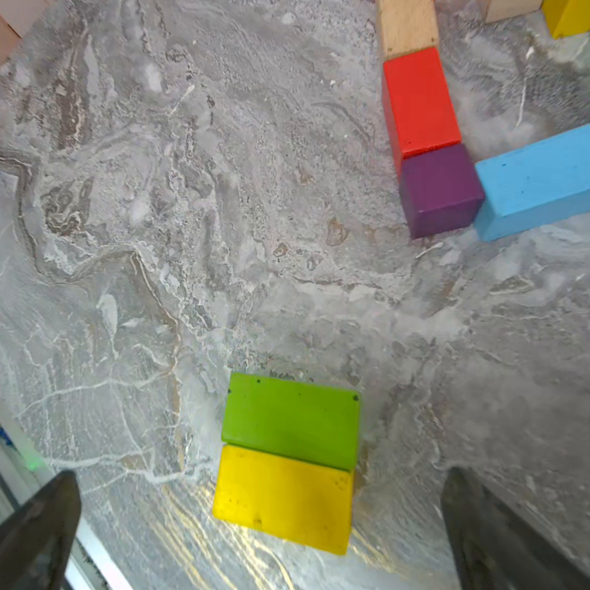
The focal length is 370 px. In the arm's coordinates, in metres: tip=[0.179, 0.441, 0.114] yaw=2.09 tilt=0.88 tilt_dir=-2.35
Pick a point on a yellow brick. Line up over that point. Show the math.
Yellow brick: pixel (286, 498)
Spot straight below the gripper: (315, 470)
Error right in the picture ≈ -0.013 m
Error up in the picture ≈ -0.010 m
Picture right, in the arm's axes = (cos(yaw), sin(yaw)) = (cos(2.09), sin(2.09)) = (-0.496, 0.868)
Picture up, in the arm's axes = (-sin(yaw), cos(yaw)) = (-0.868, -0.496)
Move = error right × picture right + error up × picture up = -0.013 × (-0.496, 0.868) + (-0.010) × (-0.868, -0.496) = (0.015, -0.006) m
Target = tip + move = (0.179, 0.441) + (0.015, -0.006) = (0.194, 0.435) m
Distance to move = √(0.015² + (-0.006)²) = 0.016 m
Lined up already (within 0.02 m)? 0.016 < 0.02, so yes
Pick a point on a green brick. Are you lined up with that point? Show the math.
Green brick: pixel (283, 417)
Spot straight below the gripper: (315, 470)
Error right in the picture ≈ -0.014 m
Error up in the picture ≈ 0.020 m
Picture right, in the arm's axes = (cos(yaw), sin(yaw)) = (cos(2.09), sin(2.09)) = (-0.496, 0.868)
Picture up, in the arm's axes = (-sin(yaw), cos(yaw)) = (-0.868, -0.496)
Move = error right × picture right + error up × picture up = -0.014 × (-0.496, 0.868) + 0.020 × (-0.868, -0.496) = (-0.010, -0.022) m
Target = tip + move = (0.179, 0.441) + (-0.010, -0.022) = (0.169, 0.419) m
Distance to move = √((-0.010)² + (-0.022)²) = 0.024 m
Lined up (within 0.02 m)? 0.024 ≥ 0.02, so no
